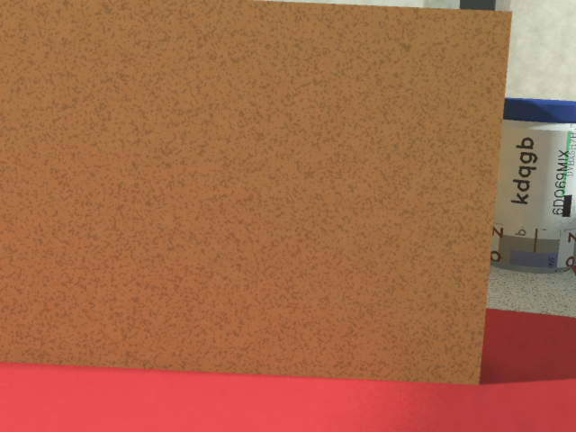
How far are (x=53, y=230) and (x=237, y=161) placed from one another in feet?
0.296

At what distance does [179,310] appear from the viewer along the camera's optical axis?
381mm

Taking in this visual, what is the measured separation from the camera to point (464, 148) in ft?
1.199

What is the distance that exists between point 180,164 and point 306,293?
82 millimetres

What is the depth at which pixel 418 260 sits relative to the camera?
375 mm

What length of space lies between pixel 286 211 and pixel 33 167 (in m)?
0.116

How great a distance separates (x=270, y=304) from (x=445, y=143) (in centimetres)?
10.8

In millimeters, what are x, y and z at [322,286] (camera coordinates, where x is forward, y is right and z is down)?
(378, 16, 32)

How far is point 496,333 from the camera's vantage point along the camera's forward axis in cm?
46.3

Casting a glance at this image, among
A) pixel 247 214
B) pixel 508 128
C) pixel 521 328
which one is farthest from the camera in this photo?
pixel 508 128

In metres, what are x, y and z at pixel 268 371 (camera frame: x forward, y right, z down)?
(0.385, -0.009, 0.073)

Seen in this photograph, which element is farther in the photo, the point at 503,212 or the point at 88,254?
the point at 503,212

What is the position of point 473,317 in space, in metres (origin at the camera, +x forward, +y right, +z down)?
(0.379, 0.086, 0.047)

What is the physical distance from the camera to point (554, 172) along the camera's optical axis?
23.24 inches

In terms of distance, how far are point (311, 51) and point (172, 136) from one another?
7.2cm

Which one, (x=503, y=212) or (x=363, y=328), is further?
(x=503, y=212)

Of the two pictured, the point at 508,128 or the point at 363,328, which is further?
the point at 508,128

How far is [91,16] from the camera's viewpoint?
0.358 m

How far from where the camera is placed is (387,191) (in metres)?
0.369

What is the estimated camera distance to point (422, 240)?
373 millimetres

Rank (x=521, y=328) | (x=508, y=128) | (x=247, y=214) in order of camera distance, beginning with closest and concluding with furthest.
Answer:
(x=247, y=214) < (x=521, y=328) < (x=508, y=128)

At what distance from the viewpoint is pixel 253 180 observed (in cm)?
37.0

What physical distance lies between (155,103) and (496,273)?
333 millimetres
